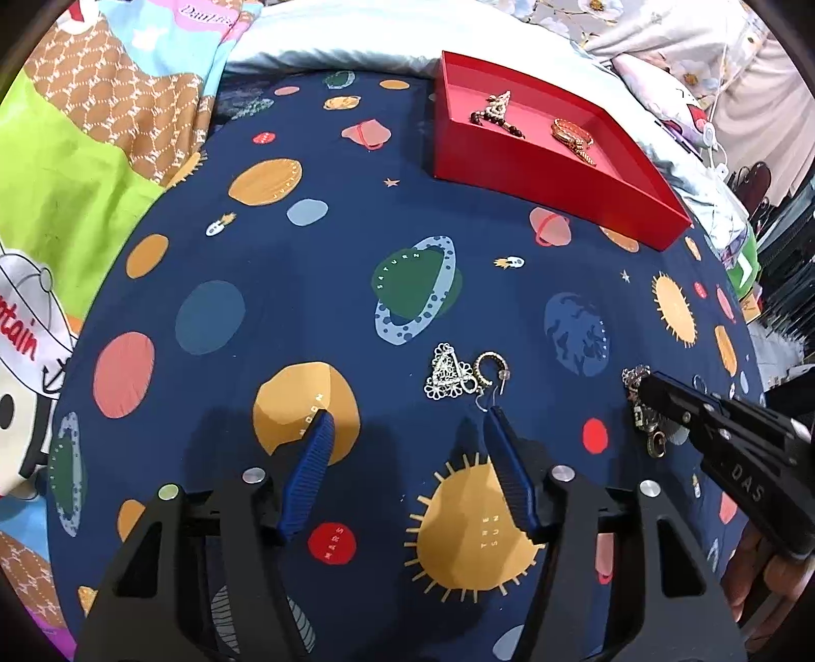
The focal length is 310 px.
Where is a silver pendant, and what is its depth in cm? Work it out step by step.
Pixel: (451, 378)
Edge pixels: (442, 342), (453, 397)
Size in the image = √((453 - 442)² + (397 - 342)²) = 56 px
Real size ≈ 2.6 cm
Depth = focal length × real size / size in the image = 310 × 2.6 / 56 = 14.4 cm
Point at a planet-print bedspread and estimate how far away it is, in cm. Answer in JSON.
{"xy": [304, 274], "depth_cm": 15.4}
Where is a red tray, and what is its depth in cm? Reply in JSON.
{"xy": [624, 194], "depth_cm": 18.3}
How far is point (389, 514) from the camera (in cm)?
11.2
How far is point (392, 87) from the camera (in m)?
0.283
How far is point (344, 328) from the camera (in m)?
0.145
